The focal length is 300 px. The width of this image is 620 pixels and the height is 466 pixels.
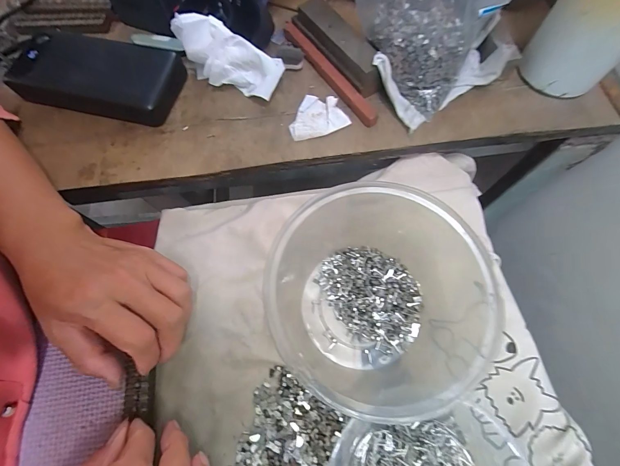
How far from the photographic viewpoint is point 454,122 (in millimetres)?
278

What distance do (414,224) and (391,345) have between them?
4.15 inches

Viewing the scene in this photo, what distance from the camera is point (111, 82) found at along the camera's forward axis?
286 millimetres

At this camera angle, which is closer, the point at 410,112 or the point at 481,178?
the point at 410,112

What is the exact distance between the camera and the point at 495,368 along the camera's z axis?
0.782 feet

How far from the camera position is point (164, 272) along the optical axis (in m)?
0.226

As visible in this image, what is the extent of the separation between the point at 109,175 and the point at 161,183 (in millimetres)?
45

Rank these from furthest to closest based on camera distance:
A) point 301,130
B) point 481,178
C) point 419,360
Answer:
point 481,178
point 301,130
point 419,360

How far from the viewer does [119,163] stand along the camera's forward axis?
0.278 meters

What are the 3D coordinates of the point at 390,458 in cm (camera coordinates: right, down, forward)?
(5.4, 15.3, 20.6)

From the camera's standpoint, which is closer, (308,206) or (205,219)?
(308,206)

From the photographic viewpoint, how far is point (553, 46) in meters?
0.258

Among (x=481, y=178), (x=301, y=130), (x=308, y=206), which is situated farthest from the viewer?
(x=481, y=178)

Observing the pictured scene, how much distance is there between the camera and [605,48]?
241mm

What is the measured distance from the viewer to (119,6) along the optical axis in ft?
1.053

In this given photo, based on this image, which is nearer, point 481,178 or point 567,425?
point 567,425

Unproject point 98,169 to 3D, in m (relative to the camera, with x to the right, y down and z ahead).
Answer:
(-0.192, -0.057, 0.275)

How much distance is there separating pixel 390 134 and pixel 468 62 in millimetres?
103

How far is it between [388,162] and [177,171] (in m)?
0.194

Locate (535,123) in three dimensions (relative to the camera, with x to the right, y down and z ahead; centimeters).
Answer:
(20.5, -10.0, 27.6)

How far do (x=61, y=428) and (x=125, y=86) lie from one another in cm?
28.7

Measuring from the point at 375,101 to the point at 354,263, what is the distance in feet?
0.511

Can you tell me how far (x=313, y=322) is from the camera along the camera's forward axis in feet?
0.825
